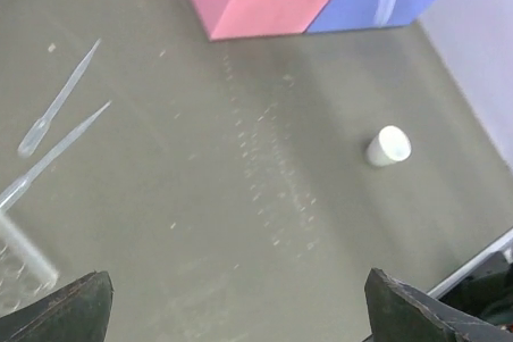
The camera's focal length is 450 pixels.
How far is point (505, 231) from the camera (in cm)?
63.6
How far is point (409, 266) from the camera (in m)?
0.533
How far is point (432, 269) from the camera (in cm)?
54.8
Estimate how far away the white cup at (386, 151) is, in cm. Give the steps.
True span ≈ 5.3 cm
Opposite edges: (374, 164), (404, 134)
Span in the image = √((404 − 374)² + (164 − 134)²) = 42 px
Distance from the camera = focal length × true span ÷ span in the image = 450 × 5.3 ÷ 42 = 56.8 cm
